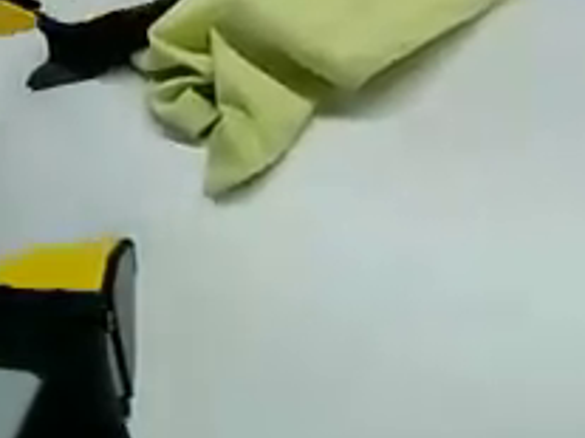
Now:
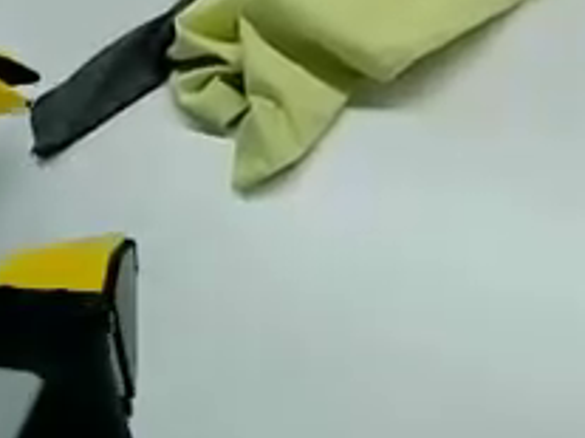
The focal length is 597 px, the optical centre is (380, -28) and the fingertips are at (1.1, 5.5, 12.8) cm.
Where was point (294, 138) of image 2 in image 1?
[265, 147]
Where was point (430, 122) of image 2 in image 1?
[400, 130]
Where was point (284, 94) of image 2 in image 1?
[253, 103]
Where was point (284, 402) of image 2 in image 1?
[260, 404]
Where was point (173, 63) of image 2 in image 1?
[147, 74]
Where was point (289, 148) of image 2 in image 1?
[260, 156]
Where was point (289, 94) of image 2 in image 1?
[259, 103]
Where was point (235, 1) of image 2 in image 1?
[206, 13]
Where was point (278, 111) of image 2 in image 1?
[248, 120]
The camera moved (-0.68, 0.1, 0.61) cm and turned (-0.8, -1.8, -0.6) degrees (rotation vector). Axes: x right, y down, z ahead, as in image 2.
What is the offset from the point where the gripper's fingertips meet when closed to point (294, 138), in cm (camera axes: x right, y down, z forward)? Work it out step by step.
Same point in image 1: (265, 147)
Lens distortion: too large to triangulate
Depth ~ 25.4 cm
Right of the camera ~ -3.8 cm
Down from the camera ~ 7.4 cm
From the fingertips = (right, down, depth) - fingertips = (-3.8, 7.4, 25.4) - (1.1, 5.5, 12.8) = (-4.9, 1.9, 12.6) cm
Is that point where the fingertips would close? no
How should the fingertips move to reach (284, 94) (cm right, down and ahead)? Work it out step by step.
Same point in image 1: (253, 103)
Lens distortion: too large to triangulate
Depth ~ 26.6 cm
Right of the camera ~ -4.4 cm
Down from the camera ~ 5.6 cm
From the fingertips = (right, down, depth) - fingertips = (-4.4, 5.6, 26.6) - (1.1, 5.5, 12.8) = (-5.5, 0.1, 13.8) cm
Is that point where the fingertips would close? no
